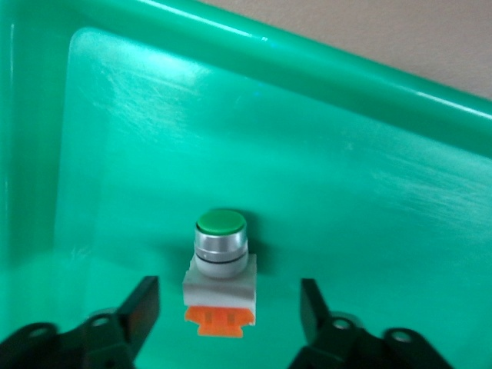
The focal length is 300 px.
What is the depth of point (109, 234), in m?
0.18
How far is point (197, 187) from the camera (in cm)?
16.3
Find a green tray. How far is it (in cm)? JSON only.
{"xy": [151, 113], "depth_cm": 14.9}
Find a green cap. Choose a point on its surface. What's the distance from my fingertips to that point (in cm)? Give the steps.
Where the fingertips would meet: at (229, 300), depth ≈ 16.4 cm
Green cap: at (216, 222), depth ≈ 15.4 cm
Ahead = object depth - fingertip depth = 15.4 - 16.4 = -1.0 cm
Right of the fingertips ≈ -0.6 cm
Down from the fingertips ≈ -4.4 cm
Distance = √(ahead² + right² + down²) = √((-1.0)² + (-0.6)² + (-4.4)²) = 4.6 cm
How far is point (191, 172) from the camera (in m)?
0.16
